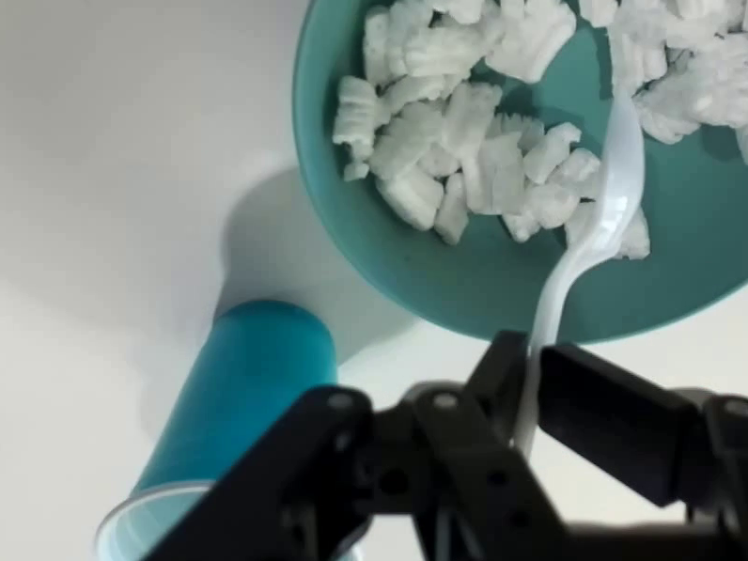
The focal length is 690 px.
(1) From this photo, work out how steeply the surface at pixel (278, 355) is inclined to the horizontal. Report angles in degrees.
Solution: 85 degrees.
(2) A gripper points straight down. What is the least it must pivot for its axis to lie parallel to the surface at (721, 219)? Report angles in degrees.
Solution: 20 degrees.
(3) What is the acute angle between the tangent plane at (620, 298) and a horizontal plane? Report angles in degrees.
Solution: 75 degrees.
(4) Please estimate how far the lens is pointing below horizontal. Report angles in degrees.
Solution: 54 degrees.
